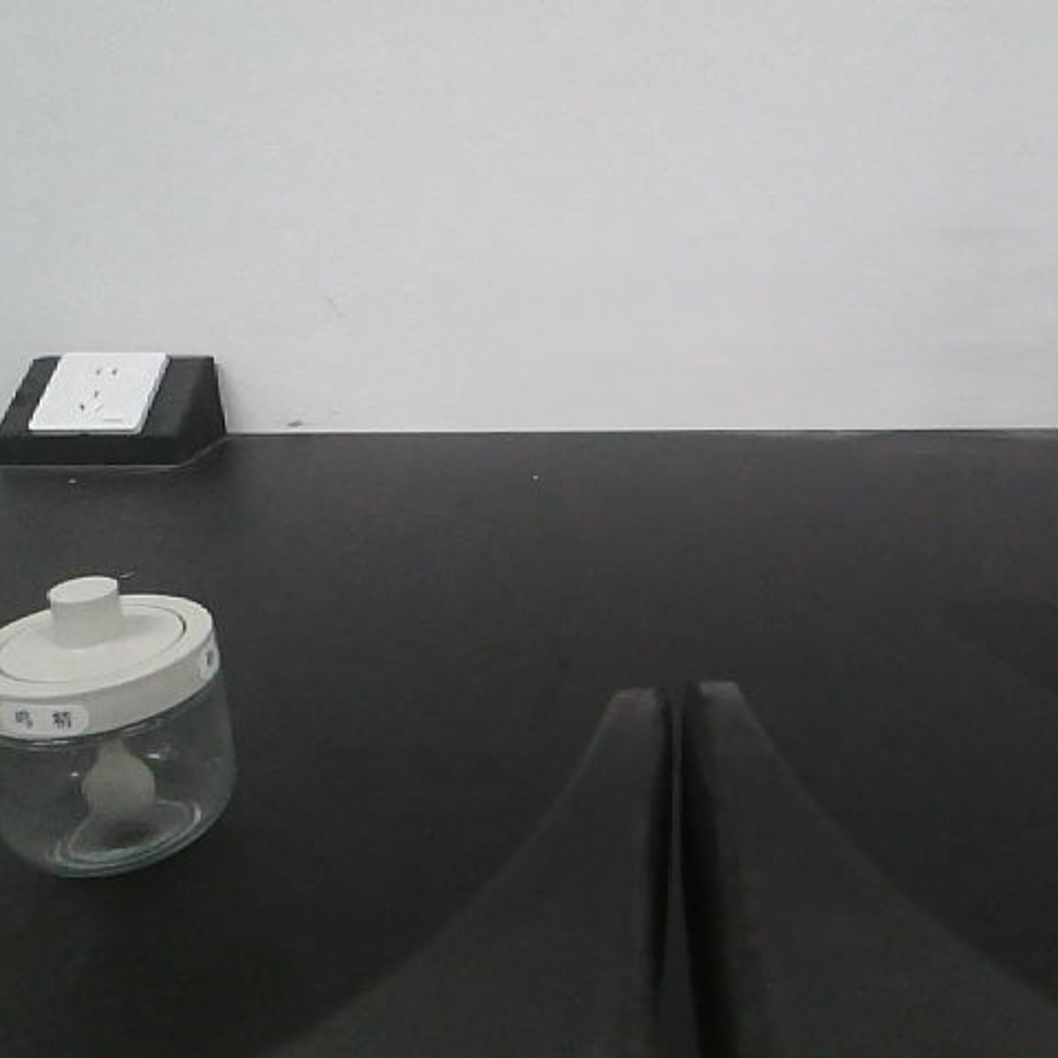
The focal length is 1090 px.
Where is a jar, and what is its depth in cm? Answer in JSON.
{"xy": [98, 728], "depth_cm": 37.0}
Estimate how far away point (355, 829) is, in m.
0.421
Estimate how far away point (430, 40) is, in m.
0.833
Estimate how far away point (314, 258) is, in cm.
89.4
